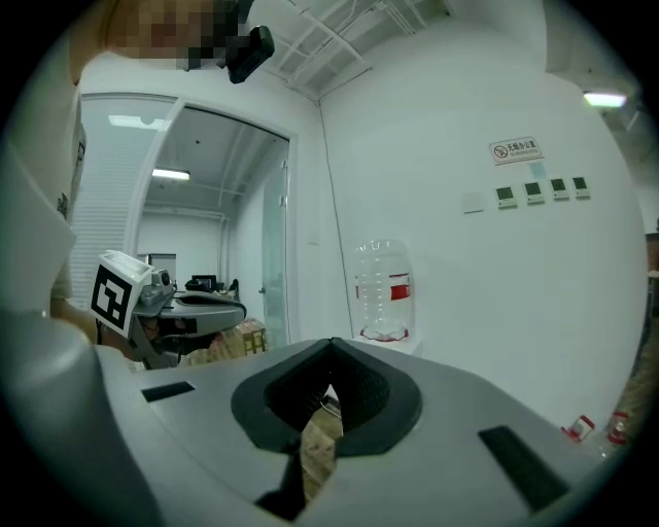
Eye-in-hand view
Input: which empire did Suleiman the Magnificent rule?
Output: The Ottoman Empire
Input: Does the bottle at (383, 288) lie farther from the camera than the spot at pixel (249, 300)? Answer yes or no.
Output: no
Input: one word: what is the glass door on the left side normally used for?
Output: Entry
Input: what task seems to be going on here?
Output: It's not clear, but someone seems to be handling gripper devices in an office, with nothing held in the near jaws.
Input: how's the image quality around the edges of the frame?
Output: The corners are black and the view is strongly curved by a fisheye lens.
